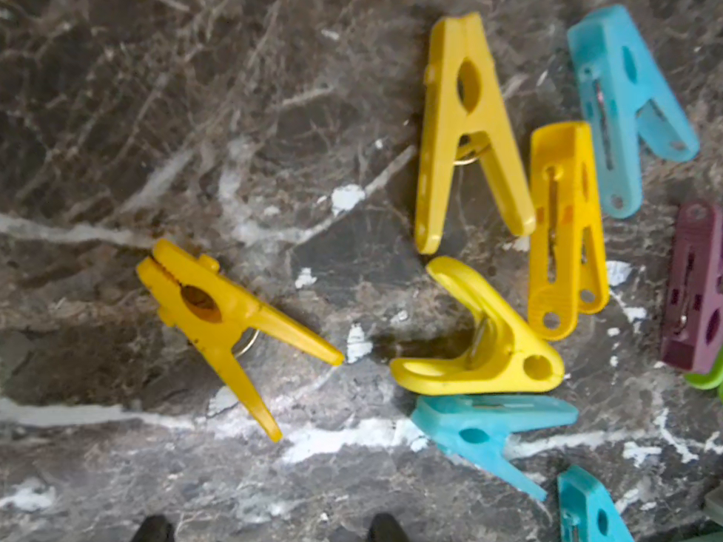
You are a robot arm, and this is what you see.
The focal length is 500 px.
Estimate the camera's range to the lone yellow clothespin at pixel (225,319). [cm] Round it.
11

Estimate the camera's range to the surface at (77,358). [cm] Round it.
11

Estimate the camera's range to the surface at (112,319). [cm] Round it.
11

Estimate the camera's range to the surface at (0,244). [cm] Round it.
10

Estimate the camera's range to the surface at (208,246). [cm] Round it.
12

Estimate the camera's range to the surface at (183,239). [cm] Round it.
12

